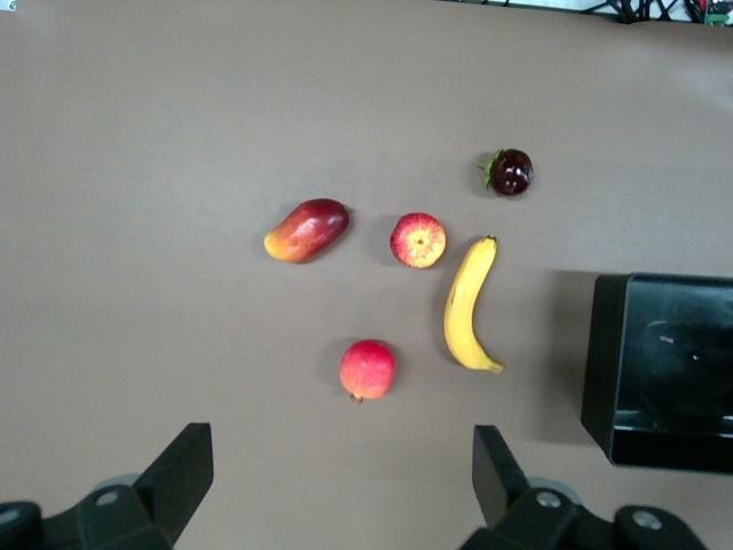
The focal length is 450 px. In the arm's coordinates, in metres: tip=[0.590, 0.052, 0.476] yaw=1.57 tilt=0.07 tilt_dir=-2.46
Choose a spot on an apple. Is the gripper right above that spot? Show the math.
Apple: pixel (418, 235)
Where the gripper would land: (378, 310)
Error right in the picture ≈ 0.056 m
Error up in the picture ≈ 0.103 m
Picture right, in the arm's axes = (cos(yaw), sin(yaw)) = (cos(1.57), sin(1.57)) = (0.001, 1.000)
Picture up, in the arm's axes = (-sin(yaw), cos(yaw)) = (-1.000, 0.001)
Move = error right × picture right + error up × picture up = 0.056 × (0.001, 1.000) + 0.103 × (-1.000, 0.001) = (-0.103, 0.056) m
Target = tip + move = (0.590, 0.052) + (-0.103, 0.056) = (0.487, 0.108) m
Length of the move = √((-0.103)² + 0.056²) = 0.117 m
Lined up (within 0.02 m)? 0.117 ≥ 0.02, so no
